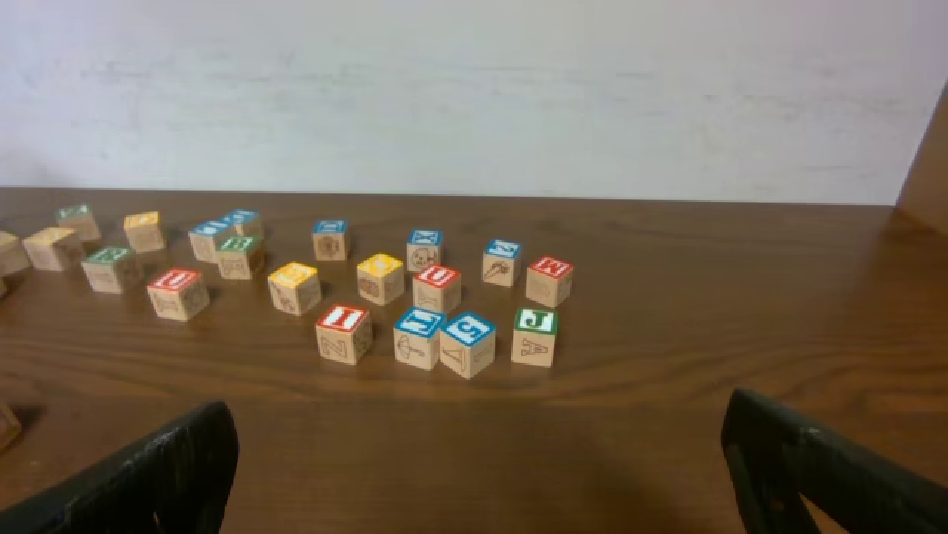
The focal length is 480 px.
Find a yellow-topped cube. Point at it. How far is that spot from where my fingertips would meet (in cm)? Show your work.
Where the fingertips would meet: pixel (468, 441), depth ~ 9.5 cm
Yellow-topped cube: pixel (379, 272), depth ~ 40.0 cm
Forward = object depth - fingertip depth = 40.0 - 9.5 = 30.5 cm
Right of the fingertips ~ -7.4 cm
Down from the fingertips ~ -2.9 cm
Straight-line distance = sqrt(forward**2 + right**2 + down**2) = sqrt(30.5**2 + (-7.4)**2 + (-2.9)**2) = 31.5 cm
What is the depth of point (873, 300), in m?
0.430
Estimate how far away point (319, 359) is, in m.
0.351
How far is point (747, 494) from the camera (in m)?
0.088
